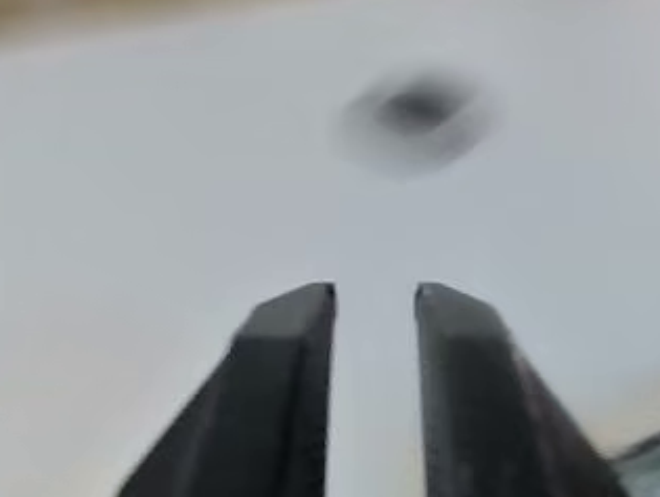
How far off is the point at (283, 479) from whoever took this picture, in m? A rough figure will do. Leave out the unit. 0.06
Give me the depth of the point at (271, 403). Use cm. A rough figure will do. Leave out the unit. 7
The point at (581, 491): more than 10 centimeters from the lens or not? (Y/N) N
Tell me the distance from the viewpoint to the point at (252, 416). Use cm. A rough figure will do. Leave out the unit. 7
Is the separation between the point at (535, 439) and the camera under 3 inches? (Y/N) Y
